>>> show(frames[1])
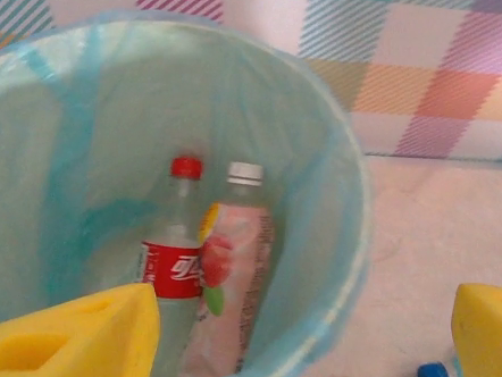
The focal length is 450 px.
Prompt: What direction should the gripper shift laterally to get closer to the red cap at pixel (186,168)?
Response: left

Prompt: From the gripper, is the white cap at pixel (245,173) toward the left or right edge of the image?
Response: left

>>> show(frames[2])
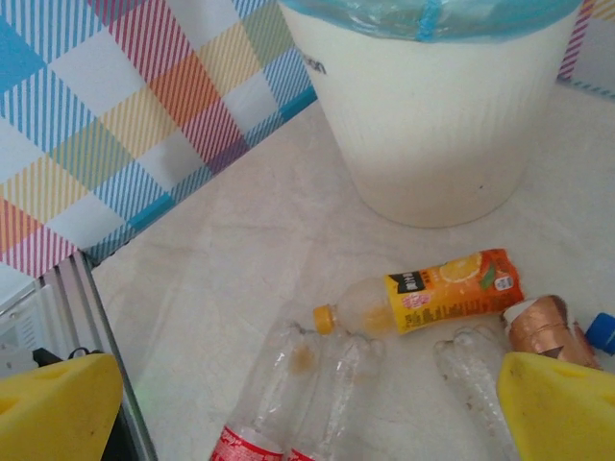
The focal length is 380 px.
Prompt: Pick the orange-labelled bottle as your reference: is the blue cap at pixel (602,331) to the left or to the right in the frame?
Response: right

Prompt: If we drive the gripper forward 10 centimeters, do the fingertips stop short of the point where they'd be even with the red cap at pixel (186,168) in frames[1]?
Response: yes

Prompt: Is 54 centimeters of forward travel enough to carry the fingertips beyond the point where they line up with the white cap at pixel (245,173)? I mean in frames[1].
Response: yes

